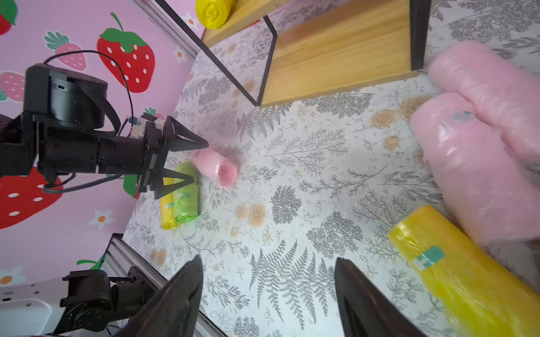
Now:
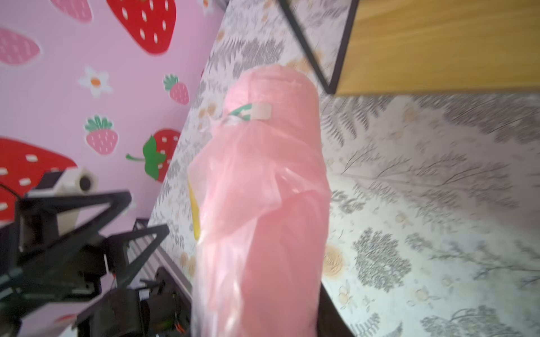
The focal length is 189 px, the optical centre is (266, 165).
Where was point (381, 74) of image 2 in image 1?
[285, 89]
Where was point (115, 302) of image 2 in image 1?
[89, 277]
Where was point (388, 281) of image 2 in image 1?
[290, 216]
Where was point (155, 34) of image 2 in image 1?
[137, 78]
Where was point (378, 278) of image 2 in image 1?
[284, 216]
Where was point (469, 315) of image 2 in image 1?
[328, 220]
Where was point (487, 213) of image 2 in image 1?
[335, 158]
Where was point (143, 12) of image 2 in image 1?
[127, 62]
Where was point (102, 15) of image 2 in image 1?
[95, 64]
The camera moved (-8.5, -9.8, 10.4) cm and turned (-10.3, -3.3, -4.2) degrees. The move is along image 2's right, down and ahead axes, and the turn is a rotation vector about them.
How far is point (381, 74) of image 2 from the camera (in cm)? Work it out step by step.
Match in image 1: (285, 89)
Lens distortion: small, but non-square pixels can throw off triangulation
Depth by eye ≈ 26.4 cm
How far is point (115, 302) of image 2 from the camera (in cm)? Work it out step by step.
Match in image 1: (89, 277)
Lens distortion: small, but non-square pixels can throw off triangulation
Depth by eye ≈ 29.9 cm
